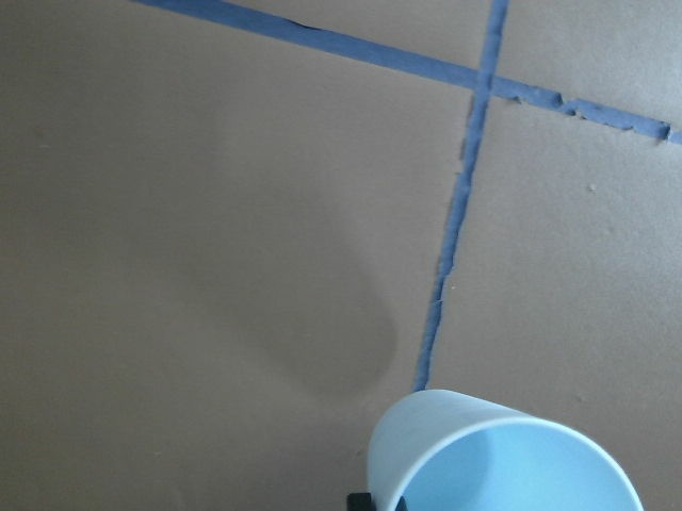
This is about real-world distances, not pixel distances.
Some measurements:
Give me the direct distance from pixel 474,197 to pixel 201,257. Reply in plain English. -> Roughly 5.7 inches.
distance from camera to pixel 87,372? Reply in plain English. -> Somewhere near 8.9 inches.
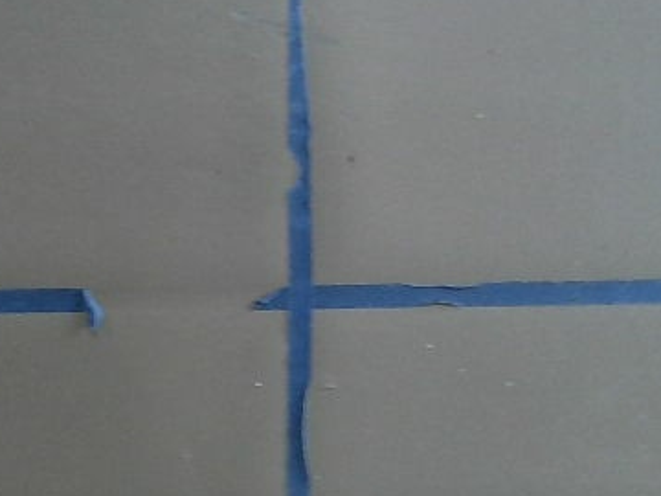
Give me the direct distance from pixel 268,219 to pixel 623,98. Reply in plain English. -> Roughly 6.2 inches.
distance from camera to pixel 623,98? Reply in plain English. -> Somewhere near 14.6 inches.
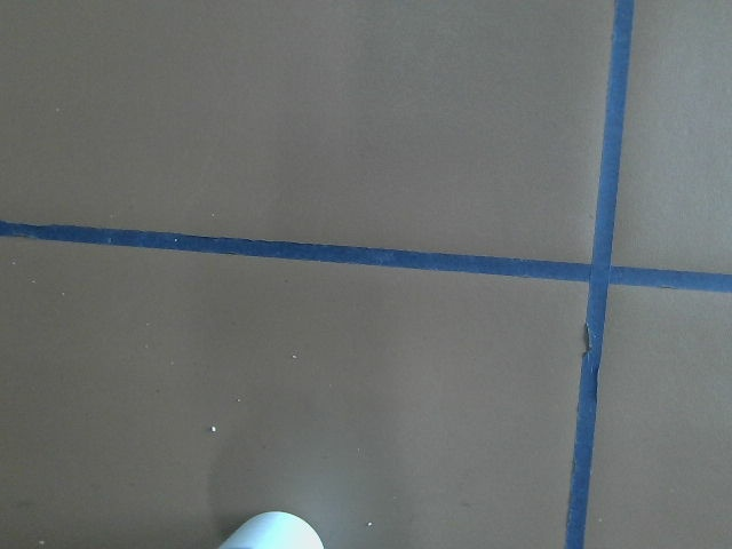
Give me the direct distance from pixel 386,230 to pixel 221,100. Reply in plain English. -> Roughly 4.9 inches.
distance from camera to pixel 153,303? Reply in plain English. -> Somewhere near 12.5 inches.
